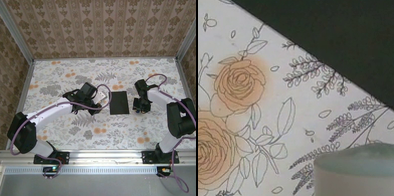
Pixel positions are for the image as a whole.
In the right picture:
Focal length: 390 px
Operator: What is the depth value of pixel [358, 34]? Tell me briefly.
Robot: Depth: 0.220 m.
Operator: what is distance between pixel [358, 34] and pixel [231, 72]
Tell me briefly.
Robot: Looks like 0.072 m.
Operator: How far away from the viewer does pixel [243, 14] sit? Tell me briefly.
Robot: That's 0.232 m.
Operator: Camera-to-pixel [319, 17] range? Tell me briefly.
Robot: 0.225 m, roughly.
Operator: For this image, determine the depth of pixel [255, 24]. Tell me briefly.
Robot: 0.230 m, roughly.
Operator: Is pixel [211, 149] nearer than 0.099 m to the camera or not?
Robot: no
